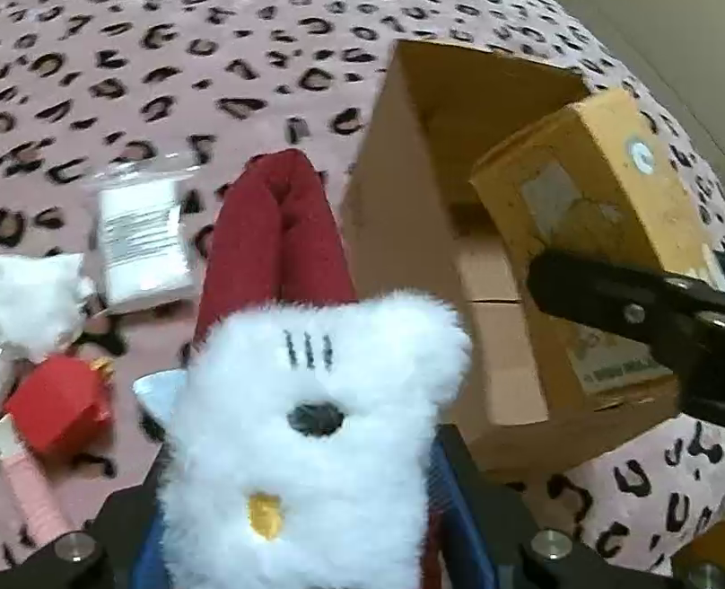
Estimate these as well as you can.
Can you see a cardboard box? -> yep
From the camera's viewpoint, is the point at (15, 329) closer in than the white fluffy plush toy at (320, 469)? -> nope
